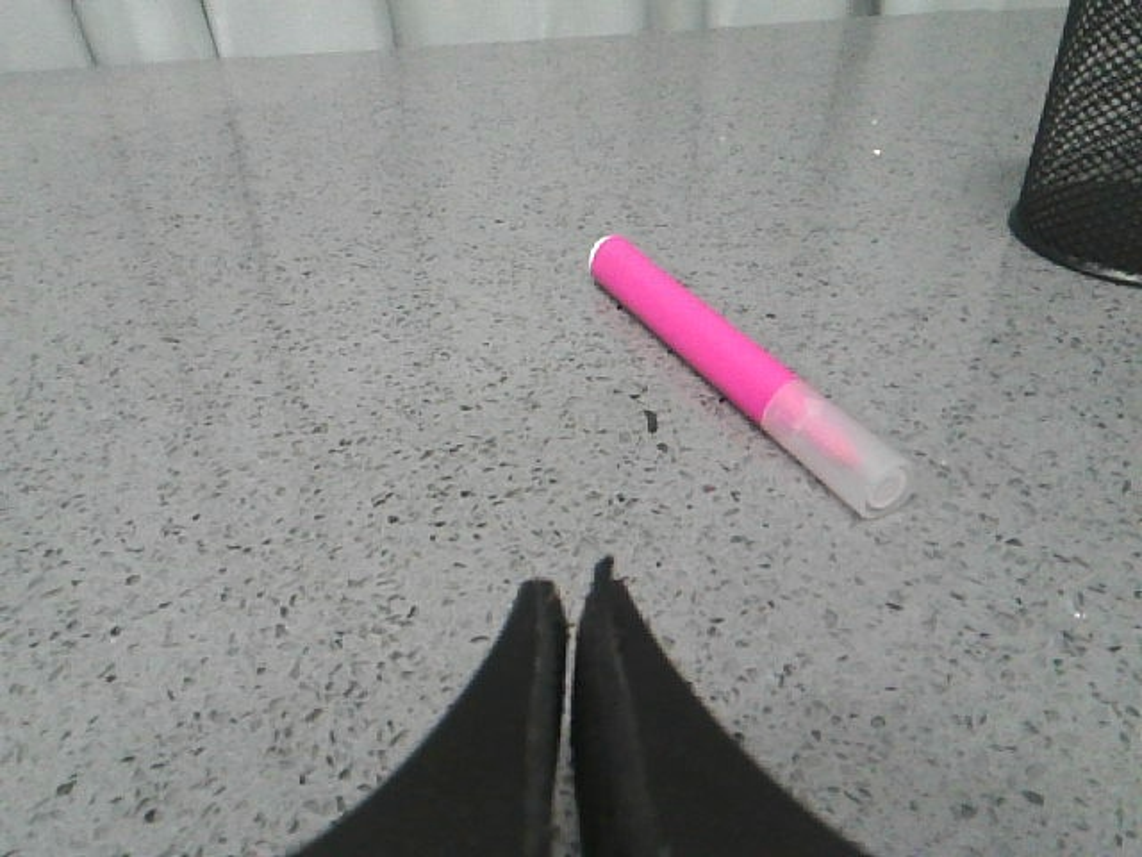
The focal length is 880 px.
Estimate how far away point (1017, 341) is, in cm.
24.6
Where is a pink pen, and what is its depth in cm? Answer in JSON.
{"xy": [846, 456], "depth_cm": 19.4}
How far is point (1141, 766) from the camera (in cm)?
14.2
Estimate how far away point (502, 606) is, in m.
0.174
